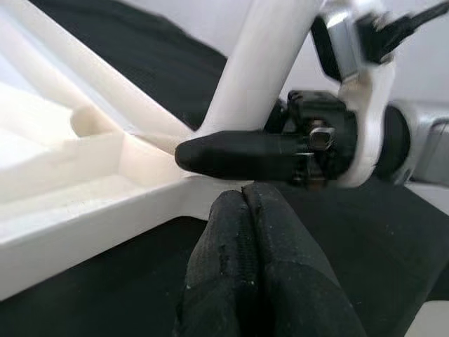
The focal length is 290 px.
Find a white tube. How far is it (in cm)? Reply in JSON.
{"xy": [278, 24], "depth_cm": 16.0}
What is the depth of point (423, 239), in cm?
35.2
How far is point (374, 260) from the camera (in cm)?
28.5
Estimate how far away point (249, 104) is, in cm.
18.0
